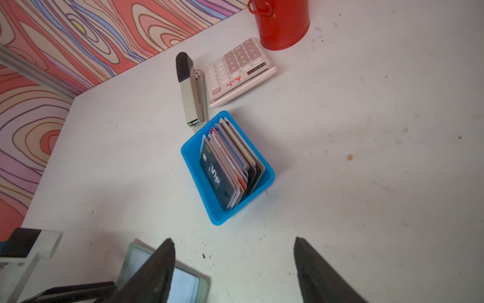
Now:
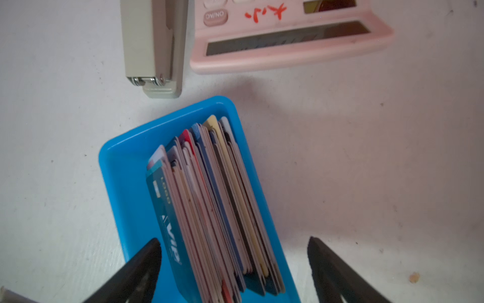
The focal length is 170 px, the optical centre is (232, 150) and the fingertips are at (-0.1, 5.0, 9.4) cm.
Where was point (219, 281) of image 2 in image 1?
[236, 175]
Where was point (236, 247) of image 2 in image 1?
[239, 159]
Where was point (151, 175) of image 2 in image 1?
[201, 151]
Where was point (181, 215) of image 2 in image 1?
[215, 155]
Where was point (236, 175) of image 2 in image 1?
[234, 134]
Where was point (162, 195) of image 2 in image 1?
[207, 155]
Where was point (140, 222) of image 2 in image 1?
[201, 176]
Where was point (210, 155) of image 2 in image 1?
[222, 132]
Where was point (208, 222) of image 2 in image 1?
[226, 154]
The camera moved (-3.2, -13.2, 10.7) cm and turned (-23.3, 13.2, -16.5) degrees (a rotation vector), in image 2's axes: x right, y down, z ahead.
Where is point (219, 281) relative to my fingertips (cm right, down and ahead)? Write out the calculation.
Match in image 1: (236, 175)
Lens distortion: small
With the camera's turn undone = (236, 175) rotated by (23.3, -13.2, 16.5) degrees = (199, 99)
Shift in y = 99 - 281 = -182 px
Pixels from centre = 99 - 150 = -51 px
Depth = (focal length * move down - pixels from centre * move ahead) / shift = (170 * (-13.2) - (-51) * 10.7) / (-182) = (-2244 - (-545.7)) / (-182) = -1698.3 / (-182) = 9.3 cm
Right of the camera: about -0.7 cm
Down from the camera: about 6.7 cm
From the fingertips = (right, down, depth) - fingertips = (-0.7, 6.7, 9.3) - (-0.1, 5.0, 9.4) = (-0.6, 1.7, -0.1) cm
Between the fingers? maybe
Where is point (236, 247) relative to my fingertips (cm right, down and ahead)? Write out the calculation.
Match in image 1: (239, 159)
Lens distortion: small
With the camera's turn undone = (239, 159) rotated by (23.3, -13.2, 16.5) degrees = (206, 83)
Shift in y = 83 - 247 = -164 px
Pixels from centre = 83 - 150 = -67 px
Depth = (focal length * move down - pixels from centre * move ahead) / shift = (170 * (-13.2) - (-67) * 10.7) / (-164) = (-2244 - (-716.9)) / (-164) = -1527.1 / (-164) = 9.3 cm
Right of the camera: about 0.2 cm
Down from the camera: about 4.9 cm
From the fingertips = (right, down, depth) - fingertips = (0.2, 4.9, 9.3) - (-0.1, 5.0, 9.4) = (0.3, -0.1, -0.1) cm
Between the fingers? yes
